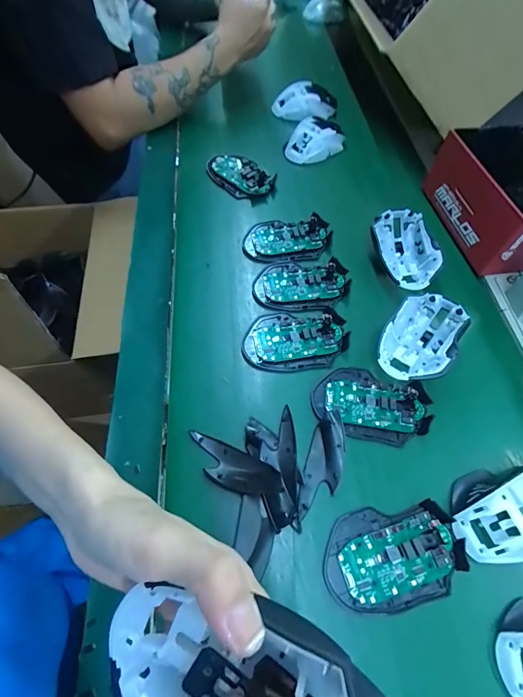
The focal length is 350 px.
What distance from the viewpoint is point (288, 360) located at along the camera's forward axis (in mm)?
380

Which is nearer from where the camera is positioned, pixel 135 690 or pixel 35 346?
pixel 135 690

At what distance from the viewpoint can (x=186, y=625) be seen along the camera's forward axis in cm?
15.7

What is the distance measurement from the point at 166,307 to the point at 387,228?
0.30 metres

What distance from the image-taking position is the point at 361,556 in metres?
0.29

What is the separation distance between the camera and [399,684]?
0.833 ft

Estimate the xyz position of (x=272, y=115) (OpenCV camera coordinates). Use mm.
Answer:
(19, -414, 630)

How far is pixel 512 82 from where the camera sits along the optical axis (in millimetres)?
476

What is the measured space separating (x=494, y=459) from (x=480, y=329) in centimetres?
16.8

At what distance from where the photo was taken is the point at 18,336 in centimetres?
46.5

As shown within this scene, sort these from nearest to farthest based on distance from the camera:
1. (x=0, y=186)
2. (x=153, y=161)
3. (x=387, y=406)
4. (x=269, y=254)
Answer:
(x=387, y=406)
(x=269, y=254)
(x=153, y=161)
(x=0, y=186)

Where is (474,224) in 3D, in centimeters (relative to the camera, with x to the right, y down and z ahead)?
(27.2, -15.8, 45.3)

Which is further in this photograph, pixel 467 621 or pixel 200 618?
pixel 467 621

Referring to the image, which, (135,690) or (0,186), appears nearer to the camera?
(135,690)

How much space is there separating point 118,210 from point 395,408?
0.64 m

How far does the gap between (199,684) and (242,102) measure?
0.75 meters

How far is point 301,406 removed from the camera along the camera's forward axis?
14.05 inches

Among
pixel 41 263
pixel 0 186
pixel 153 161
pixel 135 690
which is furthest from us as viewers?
pixel 0 186

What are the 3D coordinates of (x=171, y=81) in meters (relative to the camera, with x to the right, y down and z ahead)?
(-0.136, -0.403, 0.536)

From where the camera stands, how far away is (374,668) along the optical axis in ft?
0.85

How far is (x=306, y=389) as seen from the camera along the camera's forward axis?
366mm

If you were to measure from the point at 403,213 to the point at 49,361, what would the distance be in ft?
1.74

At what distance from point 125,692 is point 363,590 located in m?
0.19
